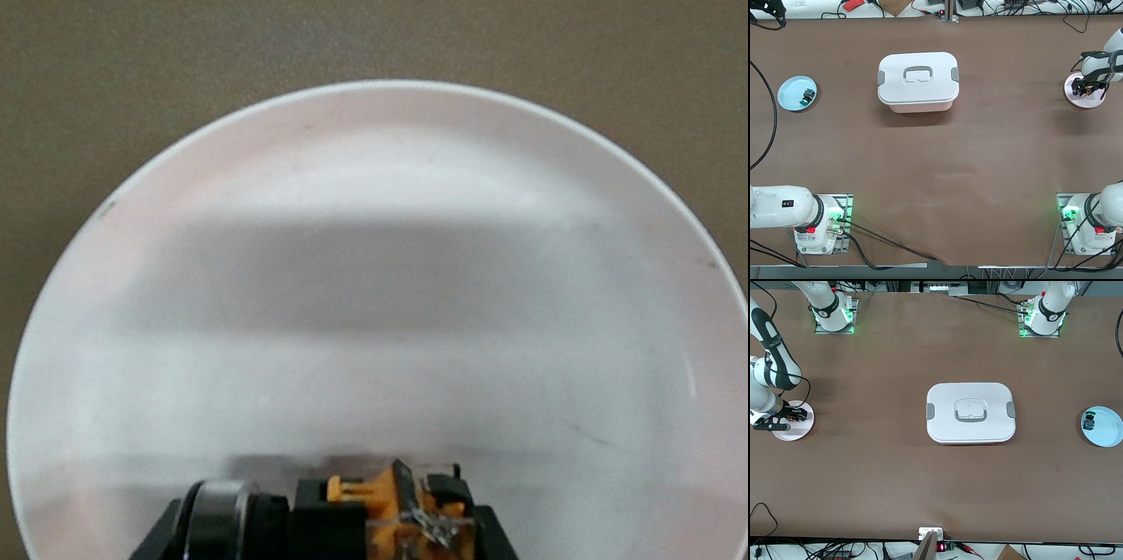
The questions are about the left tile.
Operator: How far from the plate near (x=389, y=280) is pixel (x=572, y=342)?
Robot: 49 millimeters.
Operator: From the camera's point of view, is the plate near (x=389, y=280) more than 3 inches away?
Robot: Yes.
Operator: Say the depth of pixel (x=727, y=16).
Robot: 142 millimeters.
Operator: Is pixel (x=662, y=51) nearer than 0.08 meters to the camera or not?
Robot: No.
